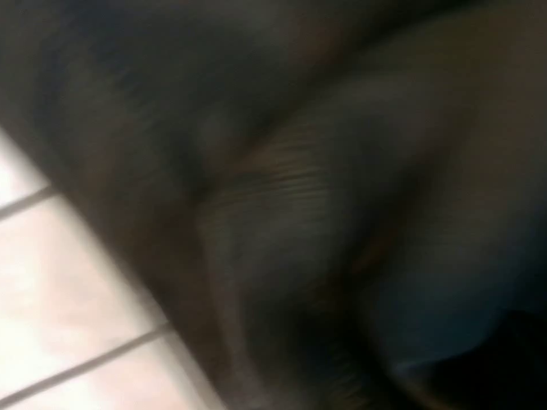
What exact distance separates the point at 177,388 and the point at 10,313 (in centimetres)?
4.2

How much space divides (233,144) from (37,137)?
0.135 feet

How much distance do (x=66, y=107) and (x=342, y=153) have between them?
0.190 ft

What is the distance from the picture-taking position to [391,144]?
0.101 m

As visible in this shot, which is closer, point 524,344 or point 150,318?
point 524,344

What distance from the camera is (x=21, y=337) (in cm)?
12.1

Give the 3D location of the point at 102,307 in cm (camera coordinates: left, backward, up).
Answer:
(4.0, -12.3, -2.4)

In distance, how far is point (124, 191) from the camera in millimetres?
113

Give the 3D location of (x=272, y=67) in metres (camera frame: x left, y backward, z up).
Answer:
(0.000, -0.106, 0.028)

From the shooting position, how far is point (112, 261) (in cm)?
12.0

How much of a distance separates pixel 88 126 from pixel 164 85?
0.060 feet

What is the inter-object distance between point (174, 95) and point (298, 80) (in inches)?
1.02

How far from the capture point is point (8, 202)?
0.116m

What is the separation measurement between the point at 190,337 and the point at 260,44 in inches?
2.68

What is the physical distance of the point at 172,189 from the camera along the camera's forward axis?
0.368 feet

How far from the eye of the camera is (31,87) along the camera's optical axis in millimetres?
110

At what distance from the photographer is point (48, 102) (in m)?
0.111

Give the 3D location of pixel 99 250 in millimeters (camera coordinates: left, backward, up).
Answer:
(39, -120, -10)

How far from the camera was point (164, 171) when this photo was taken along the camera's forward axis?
111mm

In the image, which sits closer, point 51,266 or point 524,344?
point 524,344
